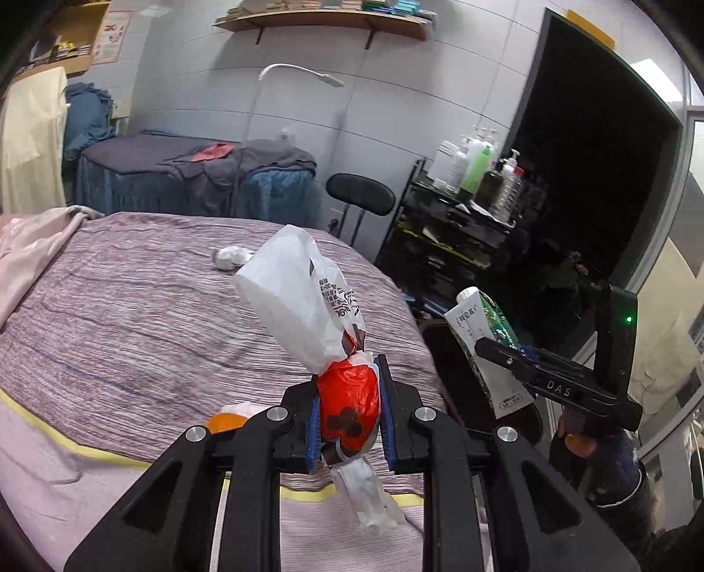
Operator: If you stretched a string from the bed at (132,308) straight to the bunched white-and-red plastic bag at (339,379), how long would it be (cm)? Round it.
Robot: Approx. 32 cm
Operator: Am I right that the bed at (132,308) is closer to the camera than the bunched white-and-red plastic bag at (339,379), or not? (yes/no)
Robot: No
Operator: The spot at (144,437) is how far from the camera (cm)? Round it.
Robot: Approx. 15 cm
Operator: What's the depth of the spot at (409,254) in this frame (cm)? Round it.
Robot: Approx. 83 cm
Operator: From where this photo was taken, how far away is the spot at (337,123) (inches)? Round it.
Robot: Approx. 44 in
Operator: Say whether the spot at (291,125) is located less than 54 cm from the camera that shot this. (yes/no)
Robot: No
